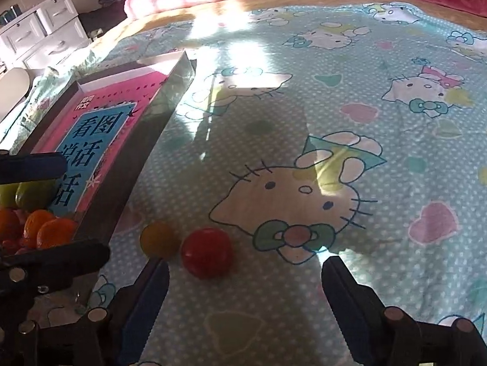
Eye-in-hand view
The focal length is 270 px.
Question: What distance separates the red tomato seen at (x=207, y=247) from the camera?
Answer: 0.148 m.

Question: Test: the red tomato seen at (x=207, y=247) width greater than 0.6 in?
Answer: Yes.

